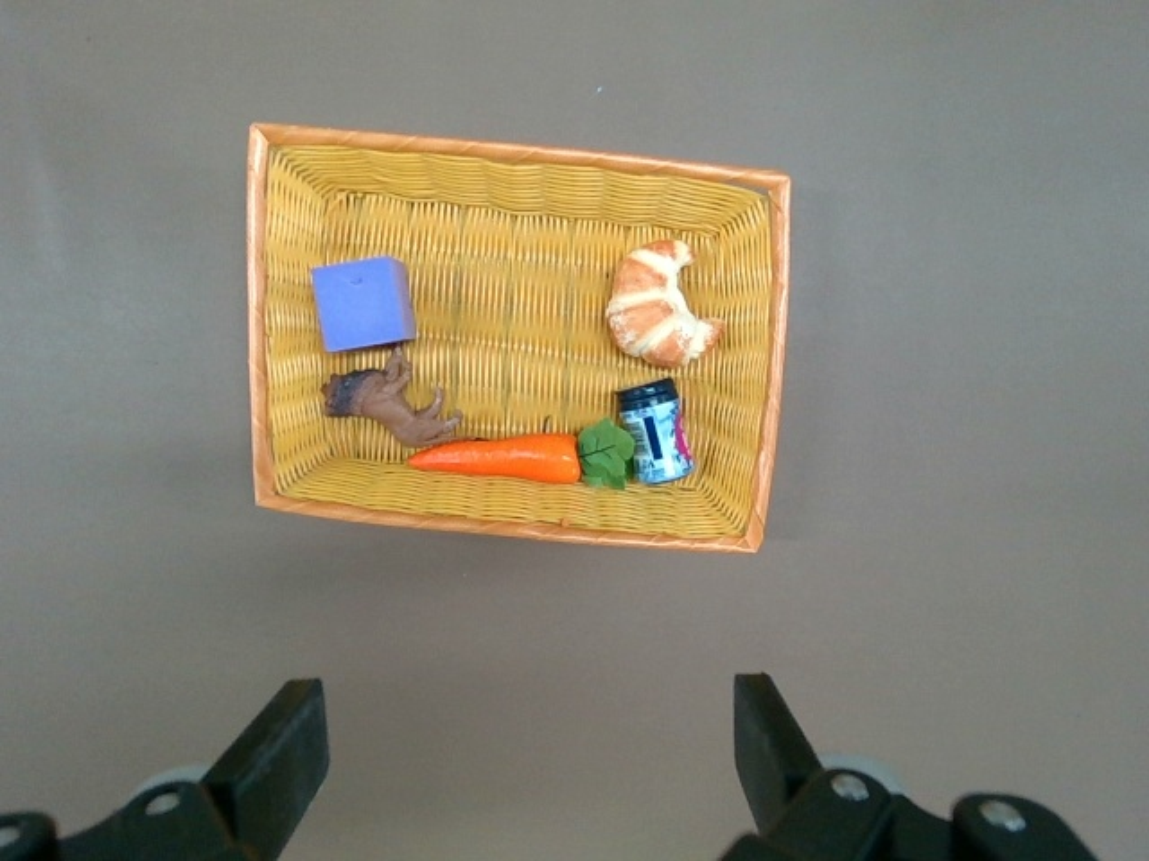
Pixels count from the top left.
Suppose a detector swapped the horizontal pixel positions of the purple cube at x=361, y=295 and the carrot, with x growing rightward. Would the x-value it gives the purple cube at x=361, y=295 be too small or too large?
too large
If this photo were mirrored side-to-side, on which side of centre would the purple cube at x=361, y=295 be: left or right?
right
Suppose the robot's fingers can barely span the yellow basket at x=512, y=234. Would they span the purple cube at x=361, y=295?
yes
